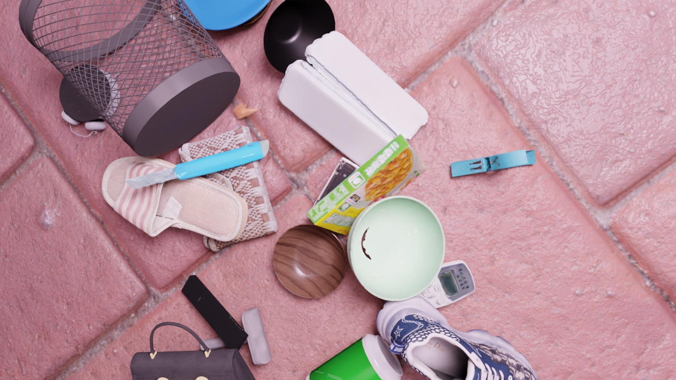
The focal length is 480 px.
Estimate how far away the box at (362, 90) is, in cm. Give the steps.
Edge pixels: (307, 46), (410, 139)
Actual size across the line of sight ≈ 21.5 cm
Apparent size = √((410 - 307)² + (139 - 46)²) = 139 px
Depth = focal length · actual size / apparent size = 480 · 21.5 / 139 = 74.2 cm
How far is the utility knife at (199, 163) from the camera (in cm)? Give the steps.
Edge pixels: (130, 187), (269, 147)
Actual size across the line of sight ≈ 22.0 cm
Apparent size = √((269 - 130)² + (187 - 147)²) = 145 px
Depth = focal length · actual size / apparent size = 480 · 22.0 / 145 = 72.8 cm
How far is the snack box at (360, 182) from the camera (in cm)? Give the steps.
Edge pixels: (320, 227), (414, 150)
Actual size across the line of sight ≈ 17.6 cm
Apparent size = √((414 - 320)² + (227 - 150)²) = 122 px
Depth = focal length · actual size / apparent size = 480 · 17.6 / 122 = 69.2 cm
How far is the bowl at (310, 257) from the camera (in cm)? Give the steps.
Edge pixels: (272, 261), (347, 261)
Actual size across the line of sight ≈ 12.0 cm
Apparent size = 347 - 272 = 75 px
Depth = focal length · actual size / apparent size = 480 · 12.0 / 75 = 76.8 cm
